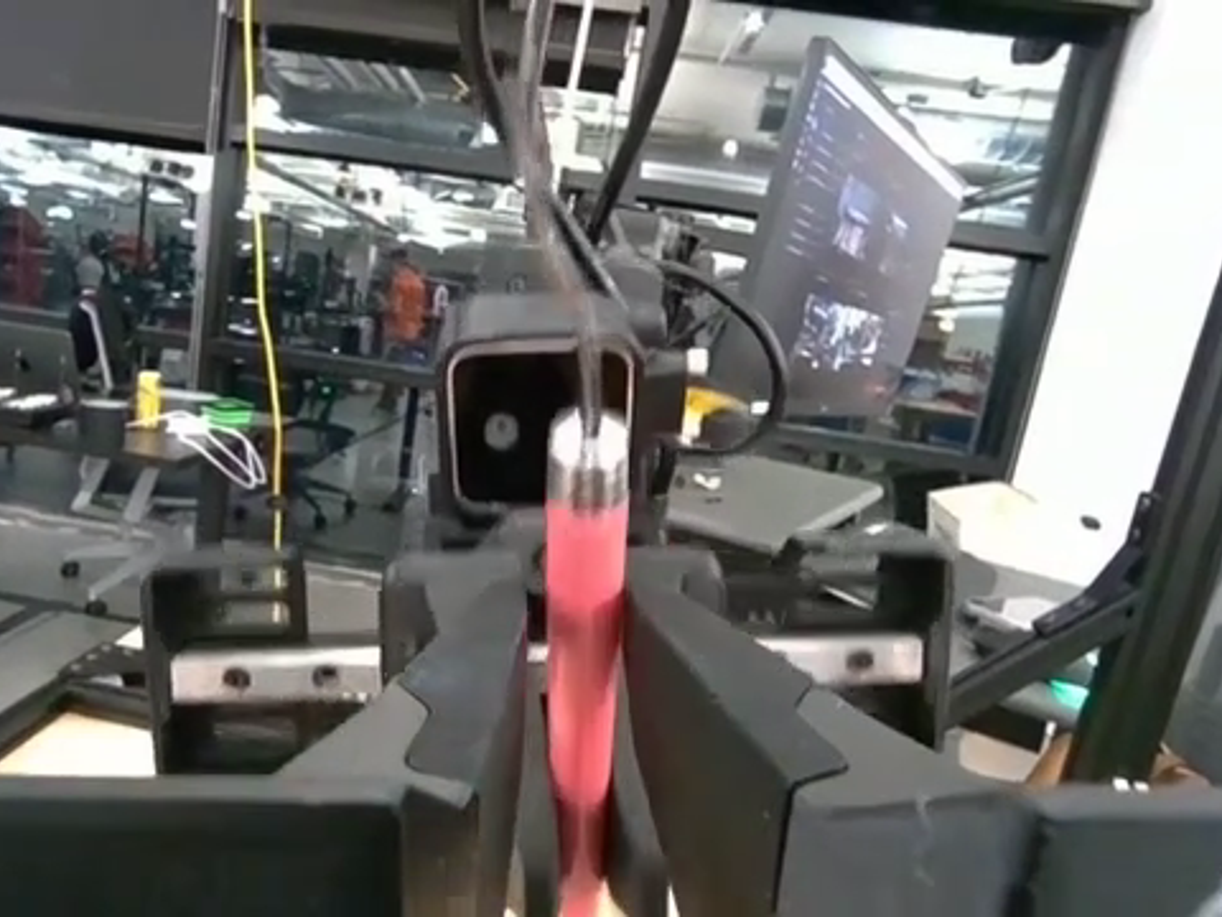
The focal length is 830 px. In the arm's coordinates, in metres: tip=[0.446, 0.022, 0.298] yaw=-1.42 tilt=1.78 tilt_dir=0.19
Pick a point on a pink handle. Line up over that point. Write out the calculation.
Pink handle: at (581, 742)
Spot straight below the gripper: (554, 689)
Error right in the picture ≈ 0.005 m
Error up in the picture ≈ -0.002 m
Picture right, in the arm's axes = (cos(yaw), sin(yaw)) = (cos(-1.42), sin(-1.42)) = (0.150, -0.989)
Picture up, in the arm's axes = (-sin(yaw), cos(yaw)) = (0.989, 0.150)
Move = error right × picture right + error up × picture up = 0.005 × (0.150, -0.989) + (-0.002) × (0.989, 0.150) = (-0.001, -0.005) m
New position = tip + move = (0.446, 0.022) + (-0.001, -0.005) = (0.445, 0.017) m
Distance to move = √((-0.001)² + (-0.005)²) = 0.005 m
Lined up before the move (within 0.02 m)? 0.005 < 0.02, so yes
